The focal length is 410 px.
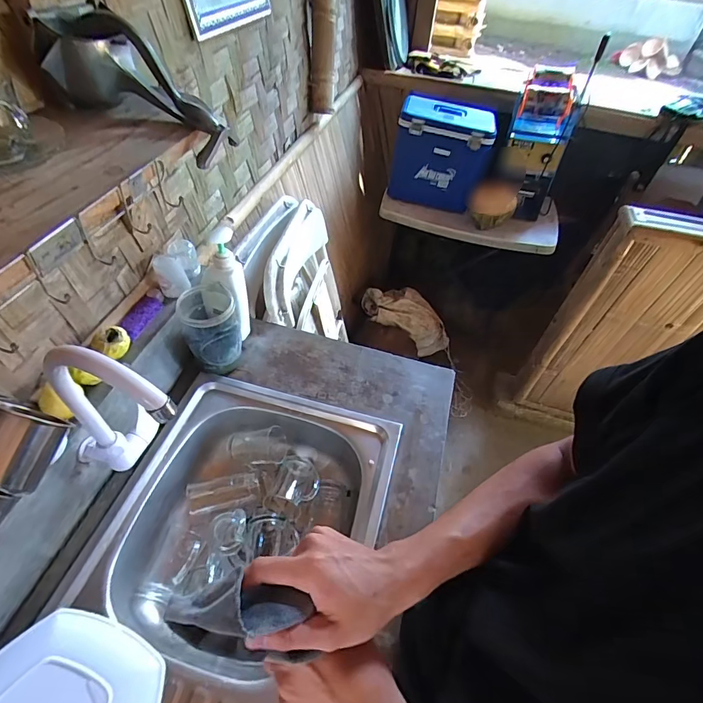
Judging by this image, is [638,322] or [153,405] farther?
[638,322]

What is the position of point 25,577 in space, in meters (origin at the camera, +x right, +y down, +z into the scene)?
(-0.443, 0.308, 0.556)

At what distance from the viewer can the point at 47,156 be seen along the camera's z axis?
444 mm

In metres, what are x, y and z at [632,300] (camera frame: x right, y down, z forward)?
(0.883, -0.159, 1.283)

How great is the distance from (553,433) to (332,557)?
1.670 meters

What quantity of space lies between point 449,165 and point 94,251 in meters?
1.358

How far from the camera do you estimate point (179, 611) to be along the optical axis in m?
0.340

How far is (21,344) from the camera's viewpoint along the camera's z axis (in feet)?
1.877

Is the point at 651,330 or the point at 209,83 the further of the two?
the point at 651,330

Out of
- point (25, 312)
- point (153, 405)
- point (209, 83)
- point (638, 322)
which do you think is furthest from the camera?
point (638, 322)

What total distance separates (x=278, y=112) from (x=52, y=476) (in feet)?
3.450

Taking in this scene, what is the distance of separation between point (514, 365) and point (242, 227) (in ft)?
4.672

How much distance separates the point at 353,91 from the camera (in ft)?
5.595

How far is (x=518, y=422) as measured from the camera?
5.813 ft

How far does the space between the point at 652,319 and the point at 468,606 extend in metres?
1.311

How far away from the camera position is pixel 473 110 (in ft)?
5.245

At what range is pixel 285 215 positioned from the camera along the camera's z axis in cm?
108.4

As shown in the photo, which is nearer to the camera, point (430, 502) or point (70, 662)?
point (70, 662)

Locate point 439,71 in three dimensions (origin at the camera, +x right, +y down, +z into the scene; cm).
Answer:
(38.7, -124.1, 180.8)

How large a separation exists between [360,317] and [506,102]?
104.5 cm

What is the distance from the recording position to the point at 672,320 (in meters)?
1.303

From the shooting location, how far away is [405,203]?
67.46 inches

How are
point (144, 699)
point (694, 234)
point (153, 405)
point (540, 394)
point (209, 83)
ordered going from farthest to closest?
point (540, 394)
point (694, 234)
point (209, 83)
point (144, 699)
point (153, 405)
